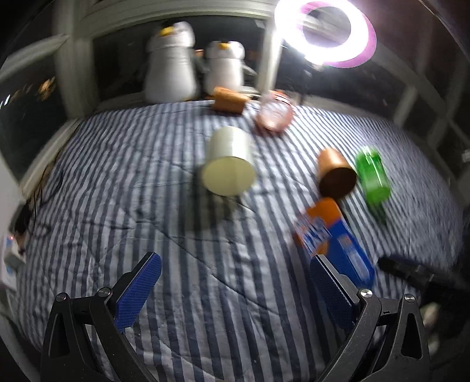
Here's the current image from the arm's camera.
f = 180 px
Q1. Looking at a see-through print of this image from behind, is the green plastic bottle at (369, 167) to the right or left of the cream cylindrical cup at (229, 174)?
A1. Left.

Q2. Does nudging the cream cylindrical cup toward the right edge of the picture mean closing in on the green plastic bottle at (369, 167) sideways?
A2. Yes.

